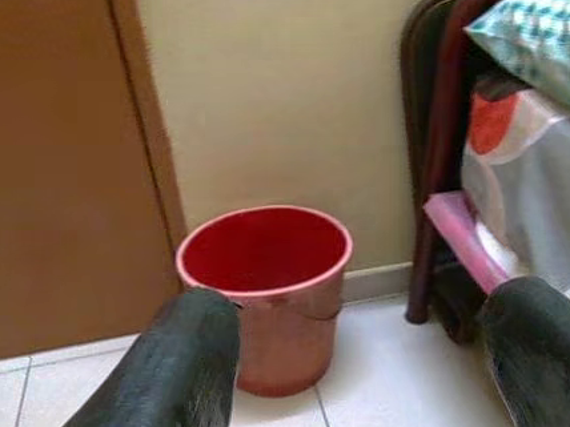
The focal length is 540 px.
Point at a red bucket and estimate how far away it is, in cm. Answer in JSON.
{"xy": [284, 301], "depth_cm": 85.7}
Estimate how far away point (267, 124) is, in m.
0.94
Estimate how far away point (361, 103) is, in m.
0.95
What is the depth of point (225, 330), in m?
0.09
